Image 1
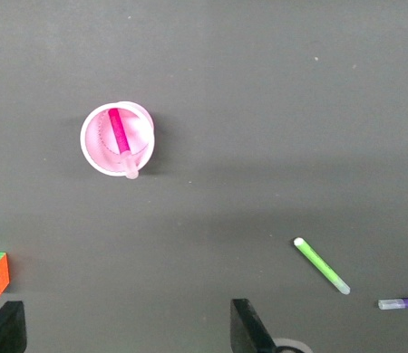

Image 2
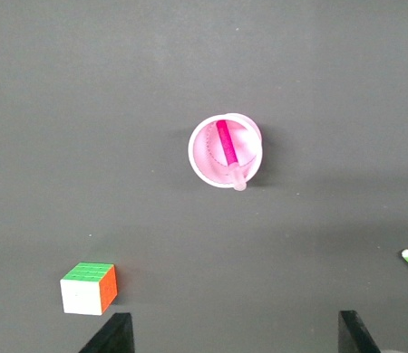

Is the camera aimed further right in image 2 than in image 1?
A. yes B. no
B

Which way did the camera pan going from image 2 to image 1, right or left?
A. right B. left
A

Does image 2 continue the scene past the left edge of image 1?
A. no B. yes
B

